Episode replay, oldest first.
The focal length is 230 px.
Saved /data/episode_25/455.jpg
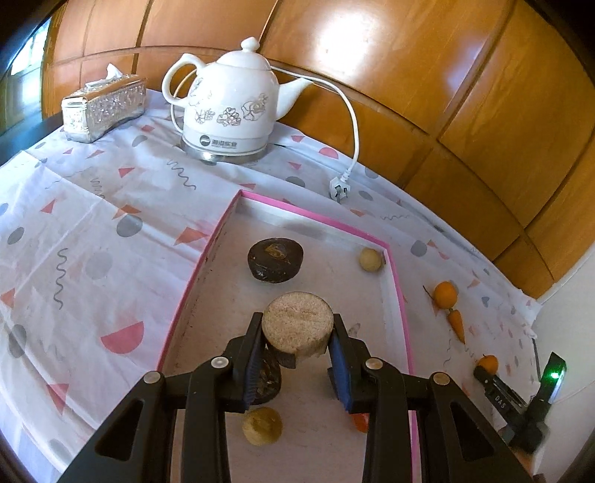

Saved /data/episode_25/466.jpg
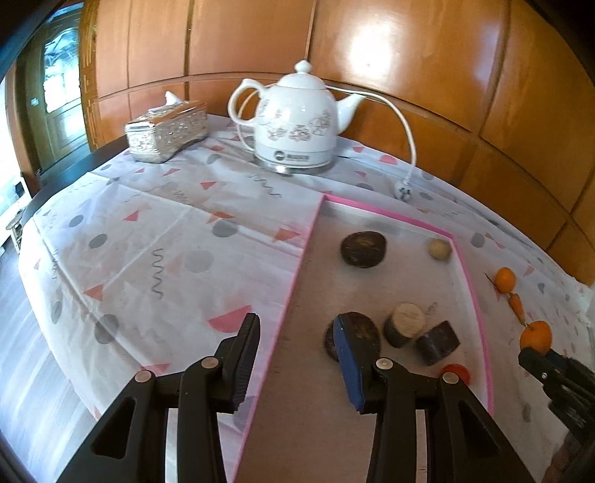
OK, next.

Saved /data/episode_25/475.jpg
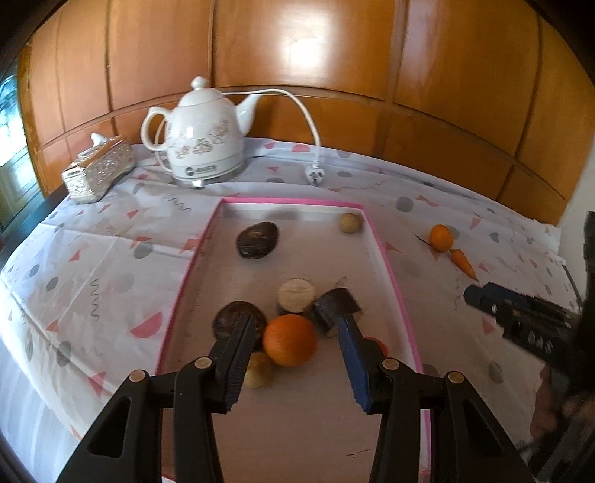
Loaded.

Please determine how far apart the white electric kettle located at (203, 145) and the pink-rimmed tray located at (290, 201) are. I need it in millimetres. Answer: ~181 millimetres
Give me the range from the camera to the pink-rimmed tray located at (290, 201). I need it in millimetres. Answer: ~283 millimetres
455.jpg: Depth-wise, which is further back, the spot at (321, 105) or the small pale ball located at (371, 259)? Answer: the spot at (321, 105)
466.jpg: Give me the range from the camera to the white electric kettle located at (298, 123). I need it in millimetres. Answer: ~300 millimetres
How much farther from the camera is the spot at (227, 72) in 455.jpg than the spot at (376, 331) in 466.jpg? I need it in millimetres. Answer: 63 millimetres
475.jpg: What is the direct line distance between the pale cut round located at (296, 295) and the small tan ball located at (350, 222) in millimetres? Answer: ~132 millimetres
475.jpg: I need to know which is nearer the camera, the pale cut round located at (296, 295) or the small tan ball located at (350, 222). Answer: the pale cut round
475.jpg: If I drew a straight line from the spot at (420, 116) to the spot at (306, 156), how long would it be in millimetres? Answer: ~270 millimetres
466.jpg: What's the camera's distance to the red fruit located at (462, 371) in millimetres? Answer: ~133 millimetres
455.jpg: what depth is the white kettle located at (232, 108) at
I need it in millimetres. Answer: ~245 millimetres
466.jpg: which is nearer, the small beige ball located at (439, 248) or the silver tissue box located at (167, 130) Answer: the small beige ball
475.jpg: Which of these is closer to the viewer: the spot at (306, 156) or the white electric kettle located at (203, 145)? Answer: the white electric kettle located at (203, 145)
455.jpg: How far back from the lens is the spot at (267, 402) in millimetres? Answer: ~135 millimetres
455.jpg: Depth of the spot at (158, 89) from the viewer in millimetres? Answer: ~382 millimetres
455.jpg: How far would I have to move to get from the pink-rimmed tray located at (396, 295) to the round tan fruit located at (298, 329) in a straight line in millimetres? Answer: ~155 millimetres
